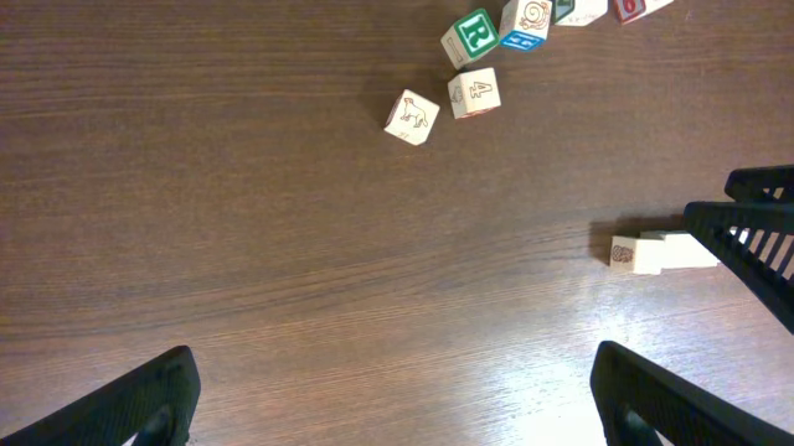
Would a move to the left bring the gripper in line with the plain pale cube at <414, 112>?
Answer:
no
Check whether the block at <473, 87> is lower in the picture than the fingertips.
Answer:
no
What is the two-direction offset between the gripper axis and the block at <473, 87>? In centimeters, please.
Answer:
right by 5.8 cm; up by 3.0 cm
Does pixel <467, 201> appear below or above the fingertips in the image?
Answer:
above
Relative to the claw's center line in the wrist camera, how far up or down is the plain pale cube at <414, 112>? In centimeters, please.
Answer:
up by 1.4 cm
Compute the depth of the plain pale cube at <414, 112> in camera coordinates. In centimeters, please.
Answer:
around 30.4 cm
